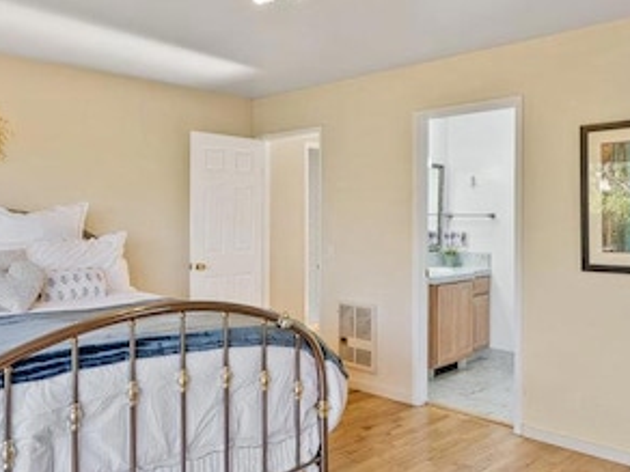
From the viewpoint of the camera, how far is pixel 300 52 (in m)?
3.95

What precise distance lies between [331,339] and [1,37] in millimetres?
3230

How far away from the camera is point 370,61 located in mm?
4153

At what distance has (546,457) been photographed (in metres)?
3.41

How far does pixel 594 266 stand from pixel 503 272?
233 centimetres

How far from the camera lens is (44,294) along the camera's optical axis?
138 inches

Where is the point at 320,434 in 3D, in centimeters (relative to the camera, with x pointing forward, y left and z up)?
(299, -3, -99)

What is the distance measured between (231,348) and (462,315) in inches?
121

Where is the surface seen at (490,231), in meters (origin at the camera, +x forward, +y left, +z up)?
(5.79, -1.74, 0.05)

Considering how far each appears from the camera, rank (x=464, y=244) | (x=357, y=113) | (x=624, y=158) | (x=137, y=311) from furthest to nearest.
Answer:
1. (x=464, y=244)
2. (x=357, y=113)
3. (x=624, y=158)
4. (x=137, y=311)

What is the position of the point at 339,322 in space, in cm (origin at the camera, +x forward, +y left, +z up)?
(485, -21, -70)

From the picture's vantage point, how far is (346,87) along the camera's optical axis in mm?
4688

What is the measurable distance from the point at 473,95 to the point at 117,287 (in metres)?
2.72

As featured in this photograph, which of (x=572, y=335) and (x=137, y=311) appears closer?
(x=137, y=311)

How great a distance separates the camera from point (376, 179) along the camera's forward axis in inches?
178

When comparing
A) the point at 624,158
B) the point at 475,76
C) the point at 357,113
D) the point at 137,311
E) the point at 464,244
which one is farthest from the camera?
the point at 464,244

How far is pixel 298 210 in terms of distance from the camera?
6526 mm

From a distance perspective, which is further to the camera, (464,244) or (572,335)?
(464,244)

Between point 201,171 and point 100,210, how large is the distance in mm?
842

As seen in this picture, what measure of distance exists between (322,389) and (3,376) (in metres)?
1.53

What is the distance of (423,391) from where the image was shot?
4.38 meters

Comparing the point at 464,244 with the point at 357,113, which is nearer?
the point at 357,113

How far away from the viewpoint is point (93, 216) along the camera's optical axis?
4.49 metres
